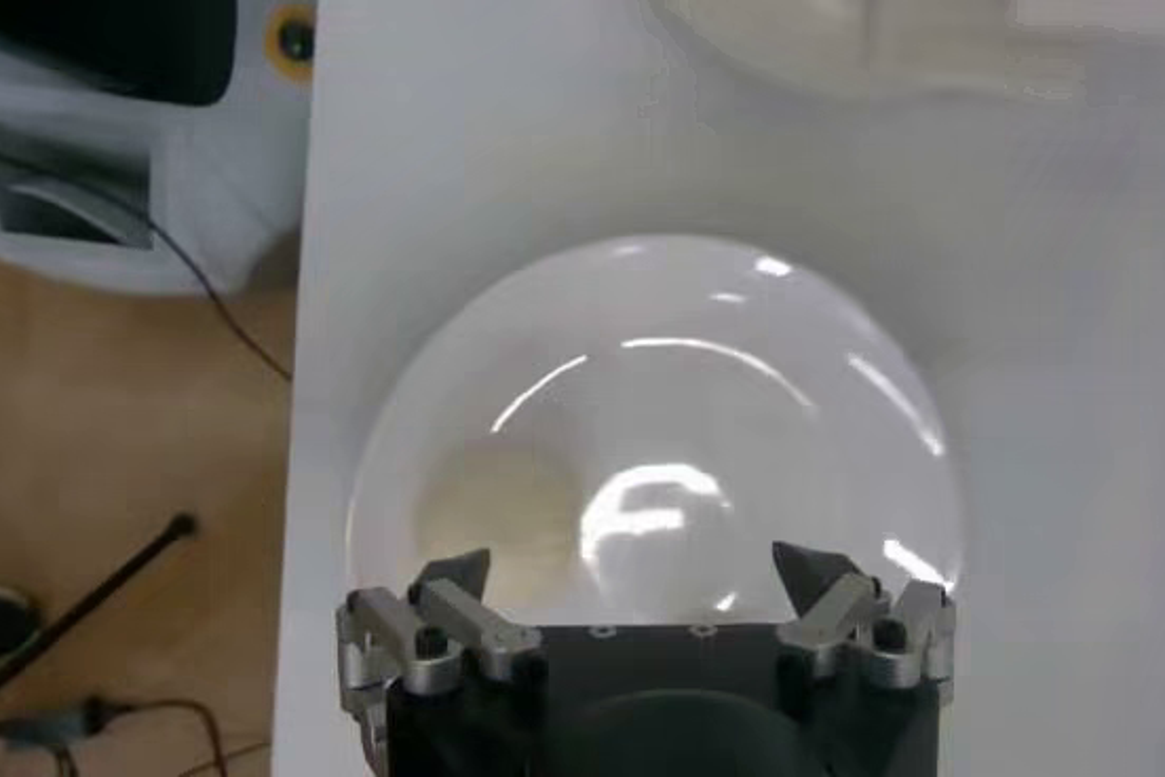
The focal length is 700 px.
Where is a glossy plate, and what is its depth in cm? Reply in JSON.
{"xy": [663, 410], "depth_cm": 35.4}
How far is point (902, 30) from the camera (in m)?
0.35
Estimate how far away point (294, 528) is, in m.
0.34
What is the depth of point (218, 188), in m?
0.79
